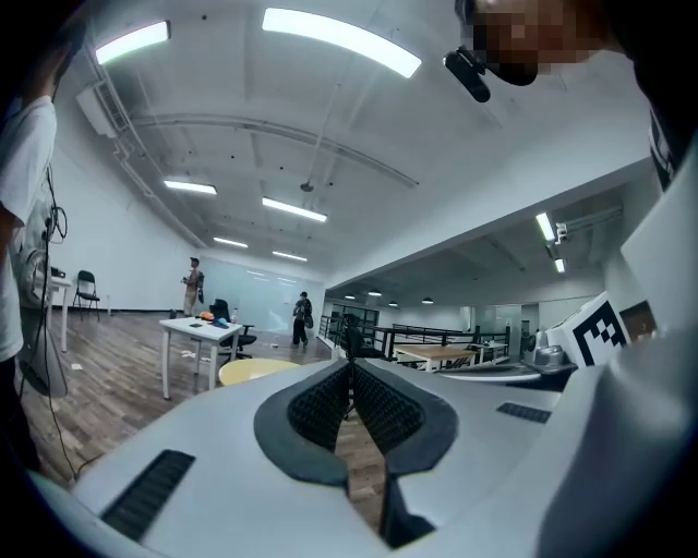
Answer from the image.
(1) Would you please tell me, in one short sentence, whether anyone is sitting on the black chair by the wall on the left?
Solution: No, that chair is empty.
(2) please estimate depth for the spot at 315,342
Give it in m.
Solution: 5.45 m
(3) Who's farther from the camera here, the spot at 265,261 or the yellow table at pixel 252,371?
Solution: the spot at 265,261
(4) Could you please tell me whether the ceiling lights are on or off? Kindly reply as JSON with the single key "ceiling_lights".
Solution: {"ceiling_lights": "on"}
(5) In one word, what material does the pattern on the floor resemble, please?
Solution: Wood
